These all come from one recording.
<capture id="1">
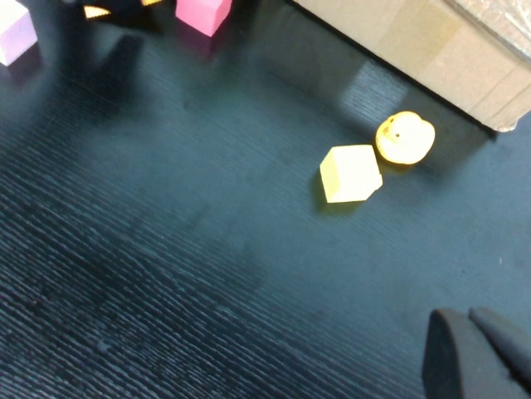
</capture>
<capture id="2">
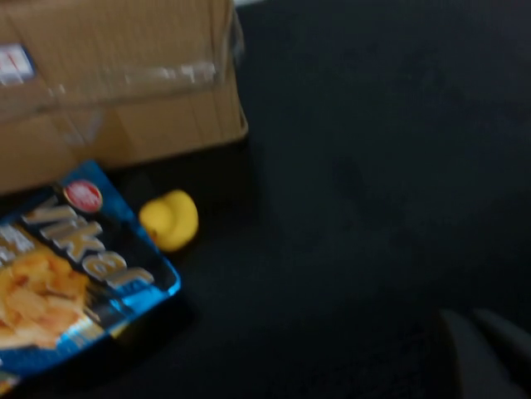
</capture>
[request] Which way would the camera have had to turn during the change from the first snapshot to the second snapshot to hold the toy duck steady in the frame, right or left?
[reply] Left
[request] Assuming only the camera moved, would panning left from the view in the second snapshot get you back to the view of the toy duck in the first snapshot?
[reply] Yes
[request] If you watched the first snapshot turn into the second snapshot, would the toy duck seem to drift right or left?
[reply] Left
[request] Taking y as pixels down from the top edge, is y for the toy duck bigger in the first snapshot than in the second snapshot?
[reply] No
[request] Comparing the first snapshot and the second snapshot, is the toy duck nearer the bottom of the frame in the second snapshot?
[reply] Yes
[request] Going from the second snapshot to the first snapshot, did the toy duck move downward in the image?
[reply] No
